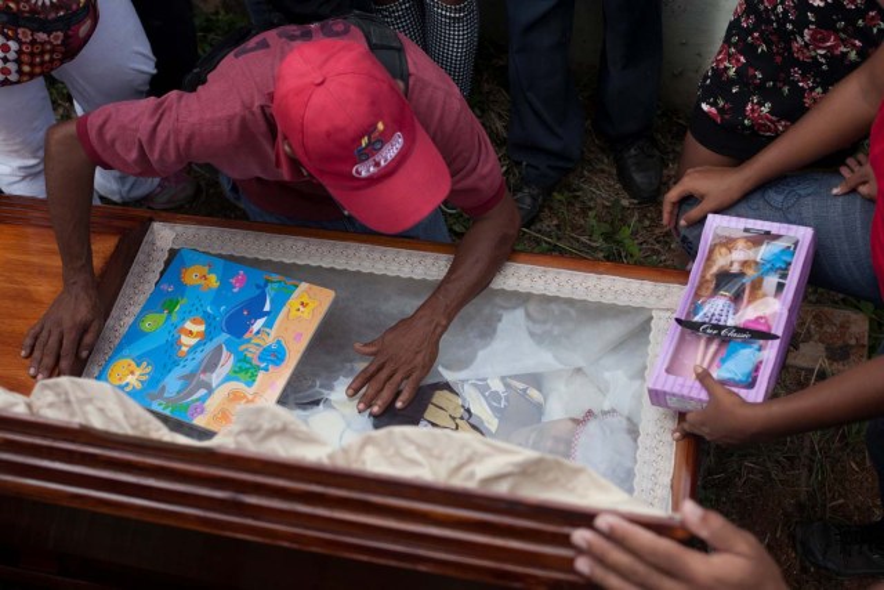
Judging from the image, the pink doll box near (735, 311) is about 0.3 m long.
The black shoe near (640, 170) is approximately 0.1 m in width.
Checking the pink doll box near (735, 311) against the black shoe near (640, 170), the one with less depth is the pink doll box.
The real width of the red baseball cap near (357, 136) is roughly 0.2 m.
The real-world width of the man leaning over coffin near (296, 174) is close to 0.6 m.
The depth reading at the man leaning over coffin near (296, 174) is 2.0 m.
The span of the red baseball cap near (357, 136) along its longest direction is 0.3 m.
